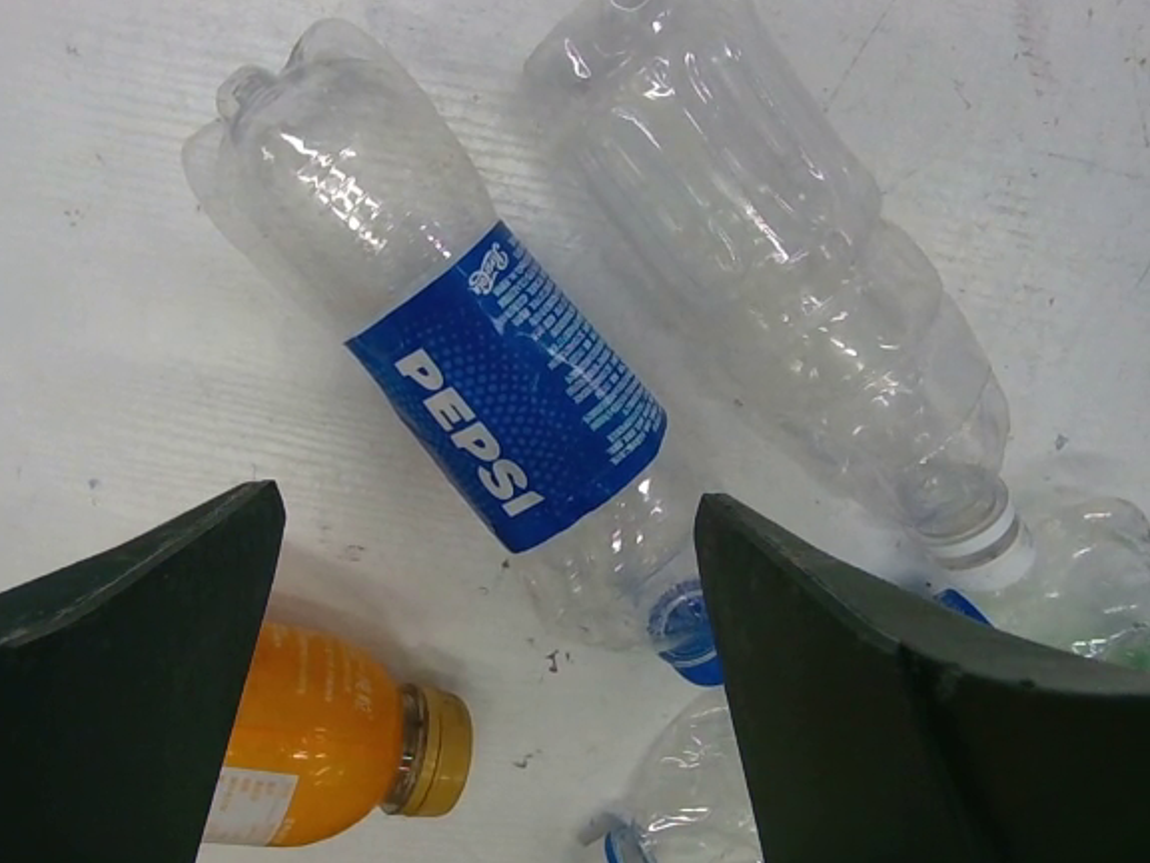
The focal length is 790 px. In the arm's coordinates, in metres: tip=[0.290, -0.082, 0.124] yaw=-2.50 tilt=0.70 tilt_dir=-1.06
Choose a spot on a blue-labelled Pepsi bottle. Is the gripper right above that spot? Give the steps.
Blue-labelled Pepsi bottle: at (494, 408)
Spot straight below the gripper: (470, 439)
Gap right in the picture ≈ 0.006 m
Gap up in the picture ≈ 0.008 m
Picture right, in the arm's axes = (cos(yaw), sin(yaw)) = (cos(-2.50), sin(-2.50)) = (-0.801, -0.598)
Picture up, in the arm's axes = (-sin(yaw), cos(yaw)) = (0.598, -0.801)
Move = gap right × picture right + gap up × picture up = 0.006 × (-0.801, -0.598) + 0.008 × (0.598, -0.801) = (0.000, -0.010) m
Goal = tip + move = (0.290, -0.082) + (0.000, -0.010) = (0.290, -0.092) m
Distance to move = √(0.000² + (-0.010)²) = 0.010 m
Lined up (within 0.02 m)? 0.010 < 0.02, so yes
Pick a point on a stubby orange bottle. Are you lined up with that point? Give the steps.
Stubby orange bottle: at (318, 748)
Spot straight below the gripper: (470, 439)
Gap right in the picture ≈ -0.043 m
Gap up in the picture ≈ -0.090 m
Picture right, in the arm's axes = (cos(yaw), sin(yaw)) = (cos(-2.50), sin(-2.50)) = (-0.801, -0.598)
Picture up, in the arm's axes = (-sin(yaw), cos(yaw)) = (0.598, -0.801)
Move = gap right × picture right + gap up × picture up = -0.043 × (-0.801, -0.598) + (-0.090) × (0.598, -0.801) = (-0.019, 0.098) m
Goal = tip + move = (0.290, -0.082) + (-0.019, 0.098) = (0.271, 0.016) m
Distance to move = √((-0.019)² + 0.098²) = 0.100 m
Lined up (within 0.02 m)? 0.100 ≥ 0.02, so no
